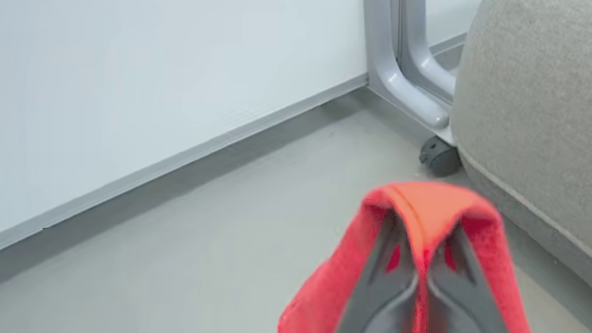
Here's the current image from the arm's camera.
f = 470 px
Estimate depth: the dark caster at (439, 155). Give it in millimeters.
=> I'd estimate 614 mm.
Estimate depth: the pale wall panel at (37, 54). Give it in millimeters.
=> I'd estimate 487 mm.
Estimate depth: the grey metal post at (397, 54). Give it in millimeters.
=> I'd estimate 715 mm.
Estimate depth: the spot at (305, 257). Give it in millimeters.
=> I'd estimate 569 mm.
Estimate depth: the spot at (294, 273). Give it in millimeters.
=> I'd estimate 555 mm.
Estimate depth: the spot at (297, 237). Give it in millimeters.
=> I'd estimate 594 mm.
